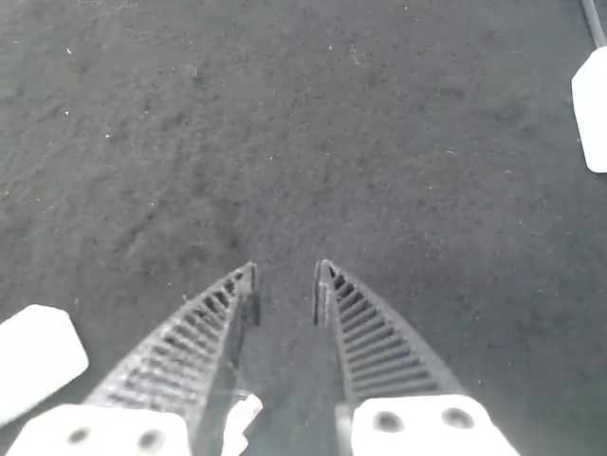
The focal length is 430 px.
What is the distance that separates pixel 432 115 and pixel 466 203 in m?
0.046

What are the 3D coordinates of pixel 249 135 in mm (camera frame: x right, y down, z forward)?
(-23, -41, 208)

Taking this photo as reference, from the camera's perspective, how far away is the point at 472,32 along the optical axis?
21.5 cm

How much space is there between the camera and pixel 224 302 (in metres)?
0.113

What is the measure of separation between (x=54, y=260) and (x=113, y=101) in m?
0.085

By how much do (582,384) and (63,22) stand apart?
0.306m

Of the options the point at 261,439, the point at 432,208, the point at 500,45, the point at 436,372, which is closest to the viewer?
the point at 436,372

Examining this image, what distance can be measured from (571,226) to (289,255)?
117 mm

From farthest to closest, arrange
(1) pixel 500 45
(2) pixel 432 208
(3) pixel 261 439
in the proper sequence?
(1) pixel 500 45 → (2) pixel 432 208 → (3) pixel 261 439

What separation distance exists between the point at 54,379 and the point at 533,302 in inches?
7.57

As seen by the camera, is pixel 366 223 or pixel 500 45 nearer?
pixel 366 223

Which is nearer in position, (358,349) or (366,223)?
(358,349)

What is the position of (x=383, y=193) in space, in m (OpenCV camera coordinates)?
(0.038, -0.012, 0.191)

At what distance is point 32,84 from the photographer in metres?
0.231

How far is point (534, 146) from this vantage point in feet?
0.630

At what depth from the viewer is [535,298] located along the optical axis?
170 millimetres

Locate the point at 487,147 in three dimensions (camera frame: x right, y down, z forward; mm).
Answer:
(84, -33, 194)

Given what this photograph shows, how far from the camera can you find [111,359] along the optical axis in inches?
7.01

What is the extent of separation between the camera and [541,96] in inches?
7.87

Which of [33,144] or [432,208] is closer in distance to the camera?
[432,208]

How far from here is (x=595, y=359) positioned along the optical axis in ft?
0.526

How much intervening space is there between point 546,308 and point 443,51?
0.419ft

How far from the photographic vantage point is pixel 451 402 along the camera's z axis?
7.9 cm
